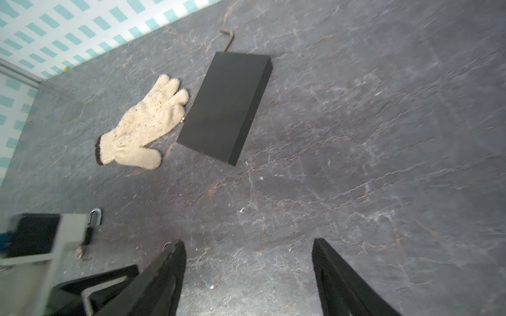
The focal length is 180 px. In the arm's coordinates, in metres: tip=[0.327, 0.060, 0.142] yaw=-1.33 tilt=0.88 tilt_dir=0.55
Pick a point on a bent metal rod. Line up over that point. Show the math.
Bent metal rod: at (231, 39)
Going straight down, the gripper lands at: (285, 235)
Gap right in the picture ≈ -0.072 m
Gap up in the picture ≈ 0.311 m
Picture right, in the arm's axes = (cos(yaw), sin(yaw)) = (cos(-1.33), sin(-1.33)) = (0.238, -0.971)
Picture up, in the arm's axes = (-sin(yaw), cos(yaw)) = (0.971, 0.238)
Move = gap right · picture right + gap up · picture up = -0.072 · (0.238, -0.971) + 0.311 · (0.971, 0.238) = (0.285, 0.144) m
Goal = tip + move = (0.327, 0.060) + (0.285, 0.144) = (0.612, 0.204) m
Distance to move = √(0.285² + 0.144²) = 0.319 m
Already lined up (within 0.02 m)? 0.319 ≥ 0.02, so no
